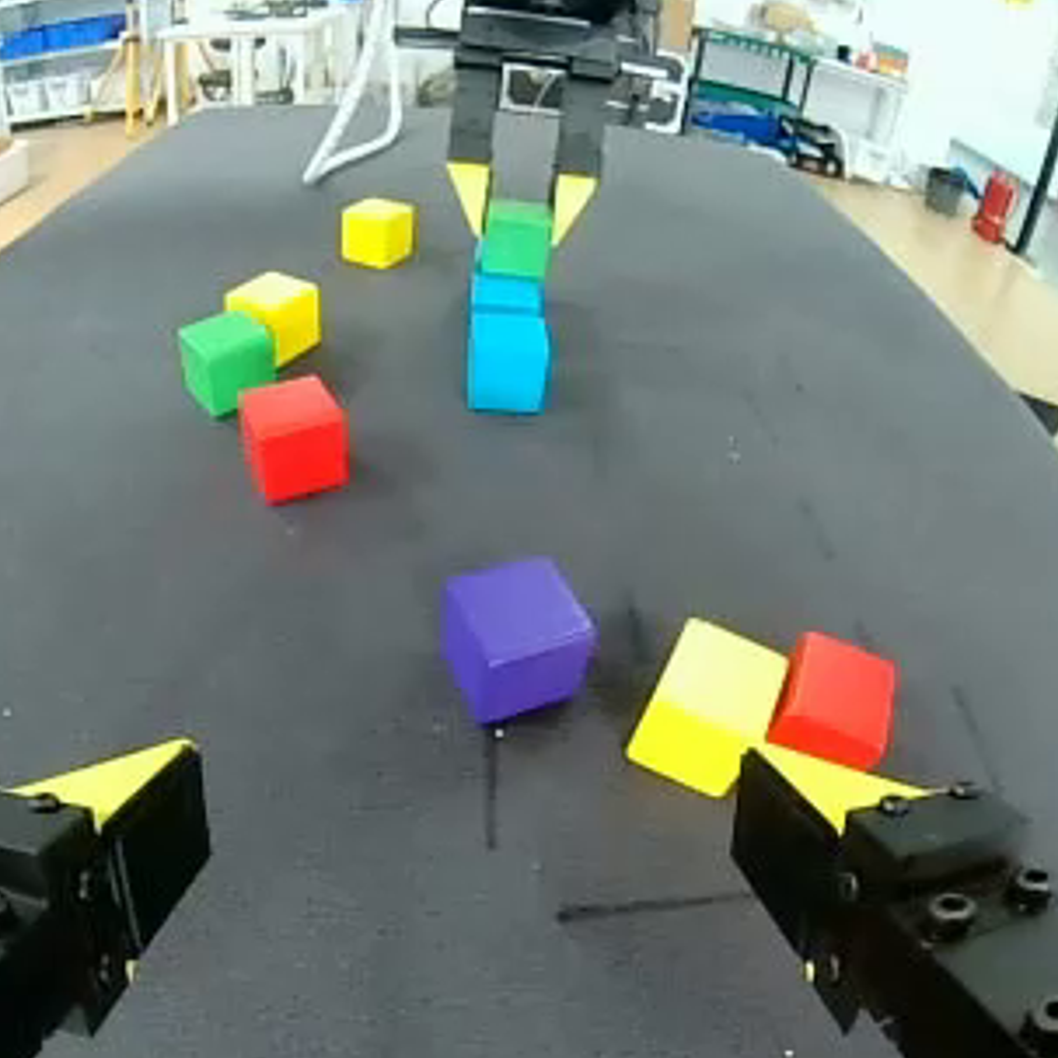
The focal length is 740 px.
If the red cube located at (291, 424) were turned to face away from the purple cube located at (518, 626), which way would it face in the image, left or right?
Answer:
left
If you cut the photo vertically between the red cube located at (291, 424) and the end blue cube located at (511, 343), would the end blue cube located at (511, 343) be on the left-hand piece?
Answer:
no
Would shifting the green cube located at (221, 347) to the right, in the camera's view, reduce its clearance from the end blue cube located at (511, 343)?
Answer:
yes
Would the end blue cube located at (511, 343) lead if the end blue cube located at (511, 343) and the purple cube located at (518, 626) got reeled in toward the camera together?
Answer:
no
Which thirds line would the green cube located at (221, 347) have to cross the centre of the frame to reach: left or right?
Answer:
right
